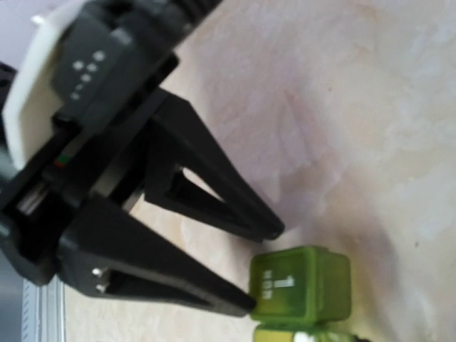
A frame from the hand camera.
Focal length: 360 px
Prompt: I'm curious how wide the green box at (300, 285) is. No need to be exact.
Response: About 3 cm.

